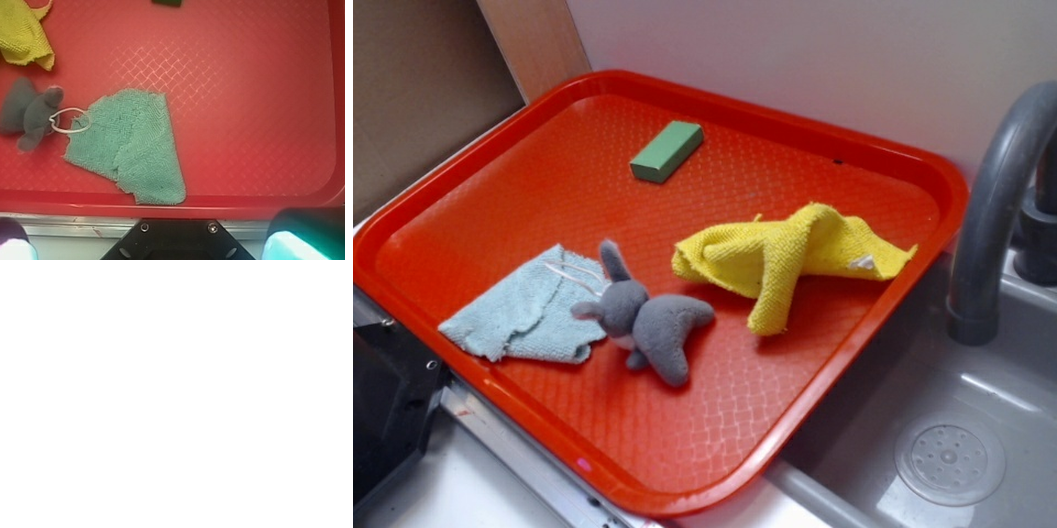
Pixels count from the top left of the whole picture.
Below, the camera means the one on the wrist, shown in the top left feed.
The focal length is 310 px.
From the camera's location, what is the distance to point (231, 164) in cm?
29.2

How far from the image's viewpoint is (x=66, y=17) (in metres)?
0.29

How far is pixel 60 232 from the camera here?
0.28 meters

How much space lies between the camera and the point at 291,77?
304 mm

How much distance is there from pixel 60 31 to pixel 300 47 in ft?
0.77

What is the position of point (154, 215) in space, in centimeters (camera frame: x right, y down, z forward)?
(-1.6, 7.5, 27.2)

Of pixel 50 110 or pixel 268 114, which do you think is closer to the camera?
pixel 50 110

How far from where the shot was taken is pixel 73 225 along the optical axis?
27.8 centimetres

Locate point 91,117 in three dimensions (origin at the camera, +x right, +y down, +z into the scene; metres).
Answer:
(-0.074, -0.012, 0.280)

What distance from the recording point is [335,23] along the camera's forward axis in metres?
0.31

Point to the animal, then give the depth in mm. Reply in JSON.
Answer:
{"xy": [26, 112], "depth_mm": 240}

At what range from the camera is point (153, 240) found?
0.26 m

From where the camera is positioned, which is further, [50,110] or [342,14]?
[342,14]

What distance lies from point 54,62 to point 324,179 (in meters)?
0.28

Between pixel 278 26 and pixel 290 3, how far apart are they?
1.13 inches

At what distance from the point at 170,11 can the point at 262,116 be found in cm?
13.4

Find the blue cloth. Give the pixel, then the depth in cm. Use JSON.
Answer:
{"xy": [131, 141], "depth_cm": 27.9}

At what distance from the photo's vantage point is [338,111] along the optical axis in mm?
303
